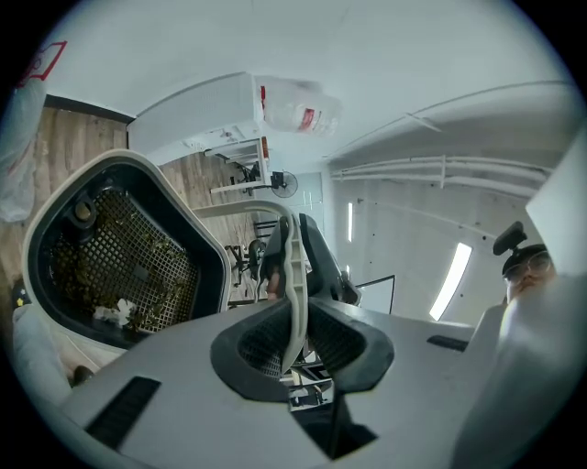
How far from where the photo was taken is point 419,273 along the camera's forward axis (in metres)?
2.38

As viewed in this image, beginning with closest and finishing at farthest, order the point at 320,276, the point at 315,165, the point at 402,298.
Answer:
the point at 320,276 < the point at 402,298 < the point at 315,165

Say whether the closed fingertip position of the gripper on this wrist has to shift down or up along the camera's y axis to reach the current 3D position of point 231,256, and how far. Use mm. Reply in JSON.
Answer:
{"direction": "down", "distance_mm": 293}

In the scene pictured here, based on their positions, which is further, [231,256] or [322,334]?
[231,256]

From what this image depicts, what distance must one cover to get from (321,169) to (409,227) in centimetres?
295.3

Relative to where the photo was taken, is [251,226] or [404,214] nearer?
[404,214]

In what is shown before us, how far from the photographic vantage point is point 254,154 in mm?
2145

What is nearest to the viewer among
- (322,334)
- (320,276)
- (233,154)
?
(322,334)

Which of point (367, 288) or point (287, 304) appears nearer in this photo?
point (287, 304)

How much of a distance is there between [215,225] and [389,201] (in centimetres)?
375.7

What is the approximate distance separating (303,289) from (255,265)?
6.050ft

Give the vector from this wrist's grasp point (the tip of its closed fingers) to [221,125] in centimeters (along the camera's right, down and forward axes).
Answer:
(-35.2, -56.3, 39.6)

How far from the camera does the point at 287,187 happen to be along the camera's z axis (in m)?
4.02

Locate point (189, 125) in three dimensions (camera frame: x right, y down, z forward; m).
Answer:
(-0.518, -0.533, 0.475)

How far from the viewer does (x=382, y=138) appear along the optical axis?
1561mm

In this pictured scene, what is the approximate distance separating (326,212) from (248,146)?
350.2 centimetres

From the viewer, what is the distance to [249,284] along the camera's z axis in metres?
2.72

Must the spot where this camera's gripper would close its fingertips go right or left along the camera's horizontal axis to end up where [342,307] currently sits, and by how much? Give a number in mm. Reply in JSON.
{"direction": "right", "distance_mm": 25}

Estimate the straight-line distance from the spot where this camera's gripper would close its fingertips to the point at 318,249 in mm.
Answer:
49

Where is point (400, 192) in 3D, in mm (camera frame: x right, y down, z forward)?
(2394, -944, 2641)

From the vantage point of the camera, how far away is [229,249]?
1.95m

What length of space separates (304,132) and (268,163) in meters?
1.03

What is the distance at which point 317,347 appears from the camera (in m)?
0.09

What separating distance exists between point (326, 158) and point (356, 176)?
0.85 meters

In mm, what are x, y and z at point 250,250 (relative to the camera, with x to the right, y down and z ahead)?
(-623, 232, 1895)

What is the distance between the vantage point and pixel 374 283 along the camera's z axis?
2.990 feet

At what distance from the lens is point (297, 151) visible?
2.34 meters
